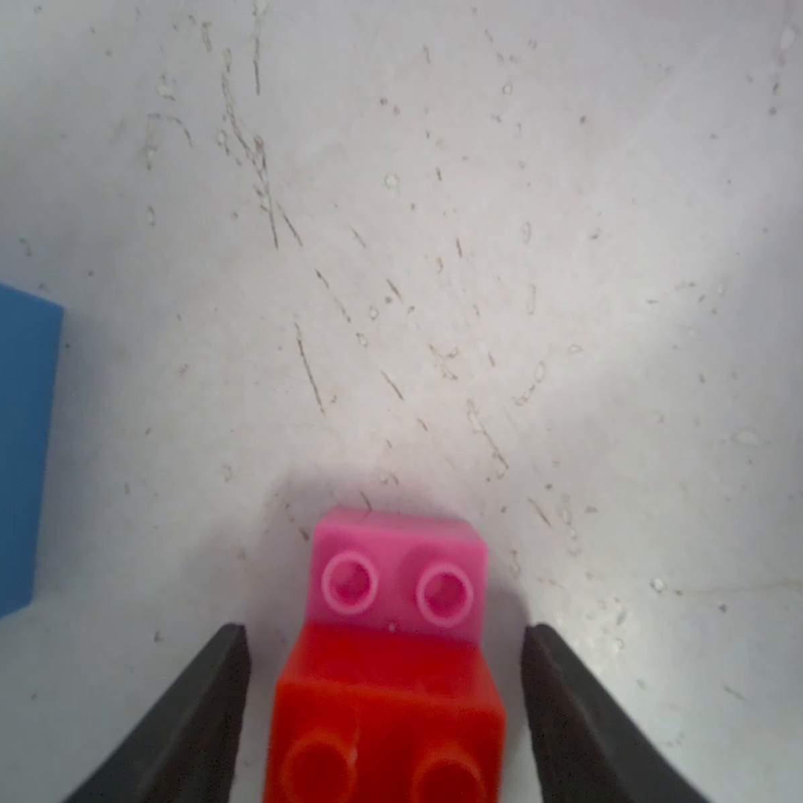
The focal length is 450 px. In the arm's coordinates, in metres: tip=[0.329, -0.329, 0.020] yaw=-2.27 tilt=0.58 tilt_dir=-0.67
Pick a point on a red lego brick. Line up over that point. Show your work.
Red lego brick: at (386, 706)
Going straight down, the gripper lands at: (392, 650)
Error right in the picture ≈ 0.000 m
Error up in the picture ≈ 0.004 m
Picture right, in the arm's axes = (cos(yaw), sin(yaw)) = (cos(-2.27), sin(-2.27)) = (-0.644, -0.765)
Picture up, in the arm's axes = (-sin(yaw), cos(yaw)) = (0.765, -0.644)
Move = error right · picture right + error up · picture up = 0.000 · (-0.644, -0.765) + 0.004 · (0.765, -0.644) = (0.003, -0.003) m
New position = tip + move = (0.329, -0.329) + (0.003, -0.003) = (0.332, -0.332) m
Length of the move = √(0.003² + (-0.003)²) = 0.004 m
Lined up already (within 0.02 m)? 0.004 < 0.02, so yes
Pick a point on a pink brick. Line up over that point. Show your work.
Pink brick: at (399, 570)
Going straight down, the gripper lands at: (392, 650)
Error right in the picture ≈ 0.002 m
Error up in the picture ≈ 0.018 m
Picture right, in the arm's axes = (cos(yaw), sin(yaw)) = (cos(-2.27), sin(-2.27)) = (-0.644, -0.765)
Picture up, in the arm's axes = (-sin(yaw), cos(yaw)) = (0.765, -0.644)
Move = error right · picture right + error up · picture up = 0.002 · (-0.644, -0.765) + 0.018 · (0.765, -0.644) = (0.012, -0.013) m
New position = tip + move = (0.329, -0.329) + (0.012, -0.013) = (0.341, -0.342) m
Length of the move = √(0.012² + (-0.013)²) = 0.018 m
Lined up already (within 0.02 m)? 0.018 < 0.02, so yes
